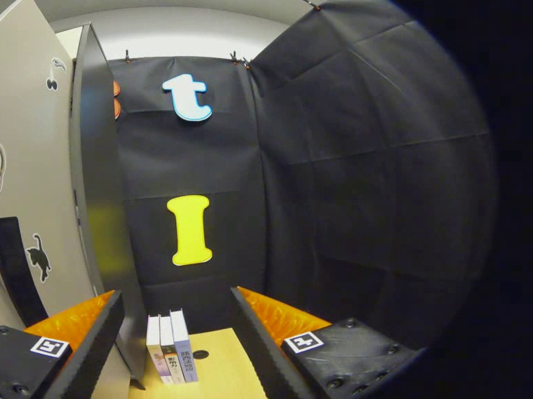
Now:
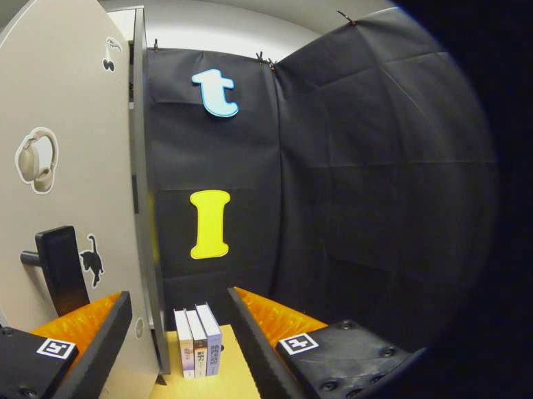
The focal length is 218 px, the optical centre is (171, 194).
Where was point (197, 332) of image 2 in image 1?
[166, 338]
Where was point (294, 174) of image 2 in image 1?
[276, 172]
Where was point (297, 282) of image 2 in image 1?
[290, 284]
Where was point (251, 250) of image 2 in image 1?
[237, 254]
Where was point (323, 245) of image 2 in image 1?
[312, 244]
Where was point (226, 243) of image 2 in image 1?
[209, 248]
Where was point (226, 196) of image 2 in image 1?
[205, 200]
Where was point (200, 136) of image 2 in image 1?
[174, 142]
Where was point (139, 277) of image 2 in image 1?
[85, 279]
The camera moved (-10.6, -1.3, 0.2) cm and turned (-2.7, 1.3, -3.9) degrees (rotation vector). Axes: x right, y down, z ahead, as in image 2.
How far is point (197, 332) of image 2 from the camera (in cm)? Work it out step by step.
Same point in image 1: (166, 338)
Lens distortion: too large to triangulate
Depth: about 41.2 cm
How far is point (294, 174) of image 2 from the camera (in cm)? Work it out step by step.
Same point in image 1: (276, 172)
Lens distortion: too large to triangulate
Depth: about 83.7 cm
